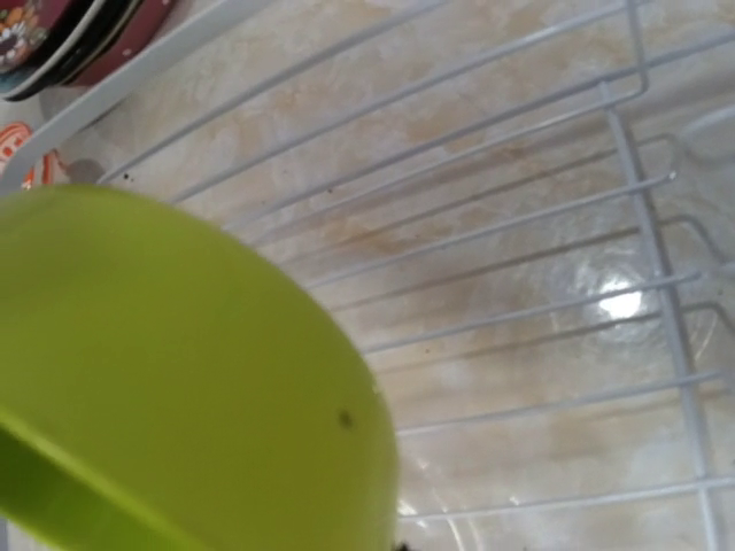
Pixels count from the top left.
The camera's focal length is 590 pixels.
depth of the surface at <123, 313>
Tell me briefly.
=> The surface at <123, 313> is at a depth of 0.067 m.
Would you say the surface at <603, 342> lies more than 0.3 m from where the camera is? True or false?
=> false
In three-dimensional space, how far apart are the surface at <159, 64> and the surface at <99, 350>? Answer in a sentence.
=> The distance separating the surface at <159, 64> and the surface at <99, 350> is roughly 0.133 m.
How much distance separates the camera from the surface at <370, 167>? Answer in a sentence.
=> The estimated depth of the surface at <370, 167> from the camera is 0.257 m.
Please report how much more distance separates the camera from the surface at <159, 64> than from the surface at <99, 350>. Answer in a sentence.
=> From the camera, the surface at <159, 64> is more distant than the surface at <99, 350> by 0.105 m.
